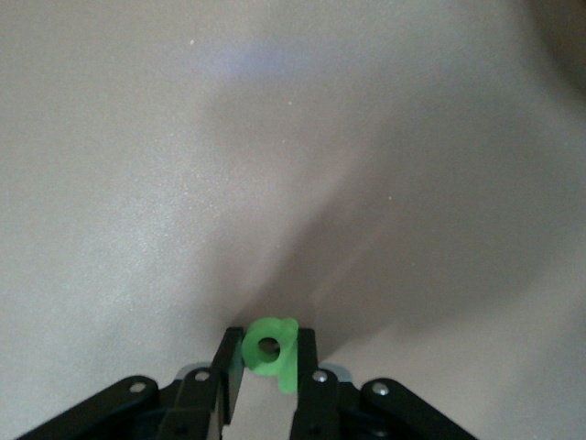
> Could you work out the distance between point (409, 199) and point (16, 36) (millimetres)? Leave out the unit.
166
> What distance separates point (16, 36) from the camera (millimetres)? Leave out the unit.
134
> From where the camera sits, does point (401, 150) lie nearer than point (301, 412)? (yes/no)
No
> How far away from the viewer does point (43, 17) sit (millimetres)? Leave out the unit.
133
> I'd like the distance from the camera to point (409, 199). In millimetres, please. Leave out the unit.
147
